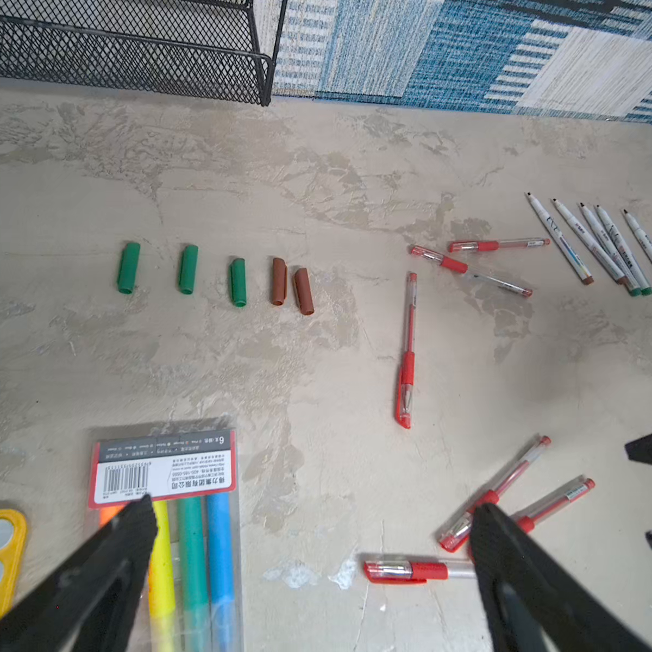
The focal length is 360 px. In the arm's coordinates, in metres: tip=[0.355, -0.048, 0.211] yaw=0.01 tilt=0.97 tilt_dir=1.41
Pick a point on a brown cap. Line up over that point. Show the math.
Brown cap: at (301, 281)
Going straight down, the gripper lands at: (251, 520)
Error right in the image ~ 0.030 m
Error up in the image ~ 0.185 m
Image right, in the arm's axes = (cos(yaw), sin(yaw)) = (cos(0.01), sin(0.01)) = (1.000, 0.010)
Image up, in the arm's axes = (-sin(yaw), cos(yaw)) = (-0.010, 1.000)
Move = error right * image right + error up * image up = 0.030 * (1.000, 0.010) + 0.185 * (-0.010, 1.000) = (0.028, 0.185) m
Goal = tip + move = (0.355, -0.048) + (0.028, 0.185) = (0.383, 0.137) m
Length of the move = sqrt(0.028**2 + 0.185**2) = 0.187 m
Already lined up (within 0.02 m)? 0.187 >= 0.02, so no
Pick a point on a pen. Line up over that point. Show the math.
Pen: at (453, 537)
Going straight down, the gripper lands at: (251, 520)
Error right in the image ~ 0.157 m
Error up in the image ~ -0.011 m
Image right, in the arm's axes = (cos(yaw), sin(yaw)) = (cos(0.01), sin(0.01)) = (1.000, 0.010)
Image up, in the arm's axes = (-sin(yaw), cos(yaw)) = (-0.010, 1.000)
Move = error right * image right + error up * image up = 0.157 * (1.000, 0.010) + (-0.011) * (-0.010, 1.000) = (0.157, -0.009) m
Goal = tip + move = (0.355, -0.048) + (0.157, -0.009) = (0.512, -0.057) m
Length of the move = sqrt(0.157**2 + (-0.009)**2) = 0.157 m
Already lined up (within 0.02 m)? 0.157 >= 0.02, so no
